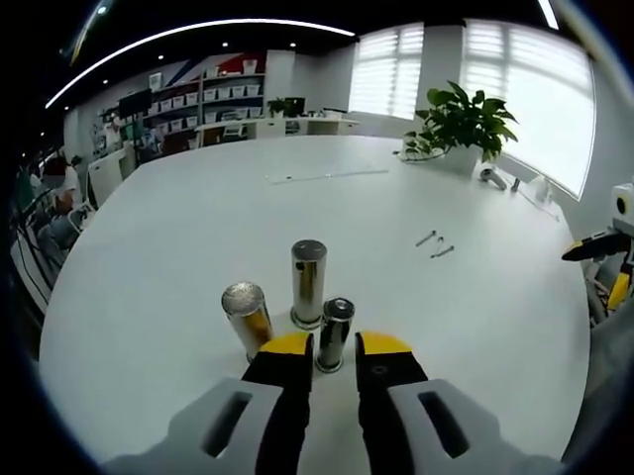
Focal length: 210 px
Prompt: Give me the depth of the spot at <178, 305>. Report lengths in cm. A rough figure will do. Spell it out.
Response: fourteen centimetres

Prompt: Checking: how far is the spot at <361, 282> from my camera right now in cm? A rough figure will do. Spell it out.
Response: eighteen centimetres

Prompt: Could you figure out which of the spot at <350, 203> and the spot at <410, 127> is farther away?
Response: the spot at <410, 127>

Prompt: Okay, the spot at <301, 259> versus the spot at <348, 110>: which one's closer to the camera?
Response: the spot at <301, 259>

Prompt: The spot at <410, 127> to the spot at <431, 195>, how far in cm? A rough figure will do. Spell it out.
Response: two hundred ninety centimetres

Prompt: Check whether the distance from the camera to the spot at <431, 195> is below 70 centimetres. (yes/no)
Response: yes

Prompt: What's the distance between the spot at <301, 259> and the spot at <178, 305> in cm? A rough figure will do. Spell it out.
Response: thirteen centimetres

